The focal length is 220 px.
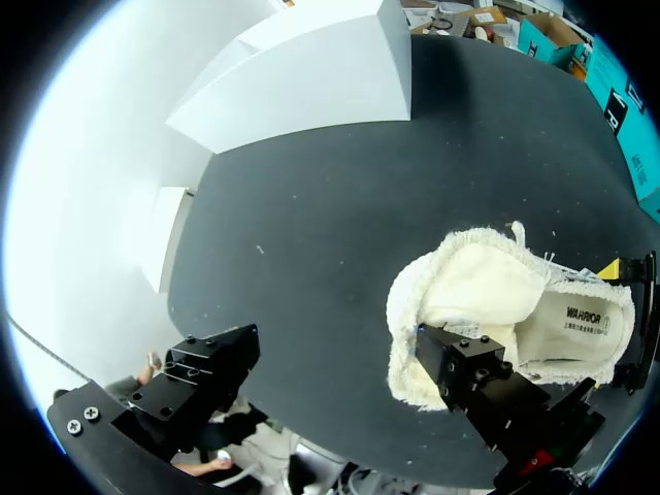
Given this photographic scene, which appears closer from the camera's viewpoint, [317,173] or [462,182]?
[462,182]

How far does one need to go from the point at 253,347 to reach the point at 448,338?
0.092 meters

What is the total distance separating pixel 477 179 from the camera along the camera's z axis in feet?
0.562

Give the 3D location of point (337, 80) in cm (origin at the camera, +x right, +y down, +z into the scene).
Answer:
(0.2, -17.5, 17.1)

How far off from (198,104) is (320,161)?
0.672ft

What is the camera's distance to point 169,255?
0.711 m

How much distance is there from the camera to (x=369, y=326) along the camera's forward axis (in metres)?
0.190

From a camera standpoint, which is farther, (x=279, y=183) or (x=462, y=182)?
(x=279, y=183)

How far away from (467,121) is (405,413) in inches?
12.37

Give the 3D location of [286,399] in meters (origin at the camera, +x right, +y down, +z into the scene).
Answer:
(-0.058, 0.172, 0.210)

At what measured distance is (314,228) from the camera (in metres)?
0.234

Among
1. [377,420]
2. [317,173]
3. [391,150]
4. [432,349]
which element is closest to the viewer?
[432,349]

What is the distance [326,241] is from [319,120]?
162 mm

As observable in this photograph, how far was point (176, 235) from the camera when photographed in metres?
0.728

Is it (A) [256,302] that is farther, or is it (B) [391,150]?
(A) [256,302]

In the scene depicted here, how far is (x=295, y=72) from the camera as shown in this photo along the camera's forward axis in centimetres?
16.3

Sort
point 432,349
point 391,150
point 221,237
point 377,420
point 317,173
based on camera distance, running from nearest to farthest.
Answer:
point 432,349 < point 377,420 < point 391,150 < point 317,173 < point 221,237

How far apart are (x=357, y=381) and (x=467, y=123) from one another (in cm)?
29.9

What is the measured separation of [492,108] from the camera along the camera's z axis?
0.169 meters

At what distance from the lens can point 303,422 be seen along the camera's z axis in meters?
0.195

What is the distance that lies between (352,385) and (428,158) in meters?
0.240

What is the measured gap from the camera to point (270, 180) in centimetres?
27.8

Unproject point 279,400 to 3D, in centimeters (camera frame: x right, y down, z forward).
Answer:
(-6.7, 17.7, 21.2)
